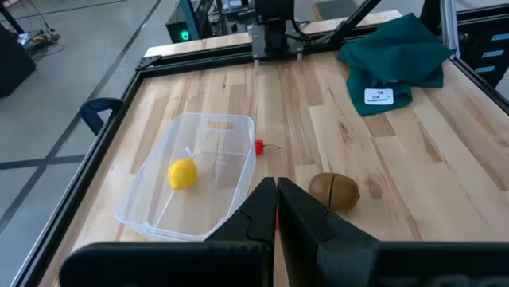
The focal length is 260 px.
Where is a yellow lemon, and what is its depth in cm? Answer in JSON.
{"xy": [181, 173], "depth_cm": 41.5}
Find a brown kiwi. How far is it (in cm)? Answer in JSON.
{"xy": [333, 190], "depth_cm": 33.7}
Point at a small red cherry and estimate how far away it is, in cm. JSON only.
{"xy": [258, 145], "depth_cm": 45.7}
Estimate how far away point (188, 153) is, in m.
0.479
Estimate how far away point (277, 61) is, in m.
0.658
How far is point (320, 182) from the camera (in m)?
0.348
